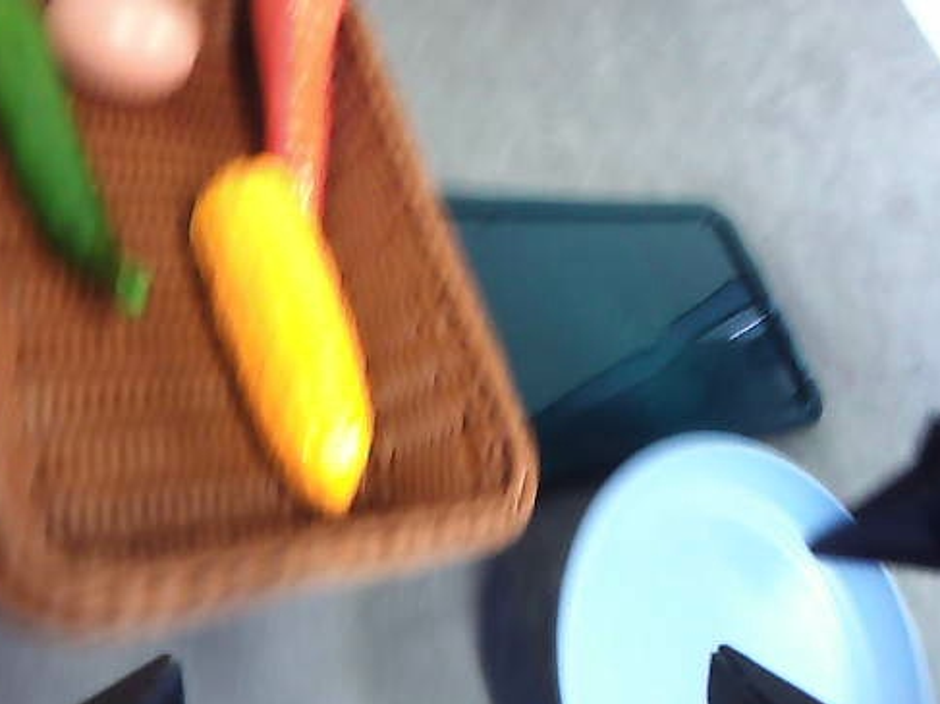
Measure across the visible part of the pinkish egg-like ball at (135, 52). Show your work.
Real size ~ 5.8 cm
Edge pixels: (58, 52), (199, 52)
Size in the image = 199 - 58 = 141 px
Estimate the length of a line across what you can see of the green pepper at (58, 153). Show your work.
Real size ~ 2.8 cm
Edge pixels: (14, 171), (84, 144)
Size in the image = sqrt((84 - 14)**2 + (171 - 144)**2) = 75 px
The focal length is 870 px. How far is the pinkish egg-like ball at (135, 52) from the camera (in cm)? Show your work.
Distance from the camera = focal length * real size / size in the image = 870 * 5.8 / 141 = 35.8 cm
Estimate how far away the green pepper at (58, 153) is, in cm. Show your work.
Distance from the camera = focal length * real size / size in the image = 870 * 2.8 / 75 = 32.5 cm
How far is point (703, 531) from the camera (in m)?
0.451
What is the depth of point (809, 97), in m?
0.745
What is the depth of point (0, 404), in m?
0.269
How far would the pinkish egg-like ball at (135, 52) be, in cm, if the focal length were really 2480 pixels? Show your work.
Distance from the camera = focal length * real size / size in the image = 2480 * 5.8 / 141 = 102.0 cm
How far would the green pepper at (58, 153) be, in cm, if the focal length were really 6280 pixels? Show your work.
Distance from the camera = focal length * real size / size in the image = 6280 * 2.8 / 75 = 234.5 cm
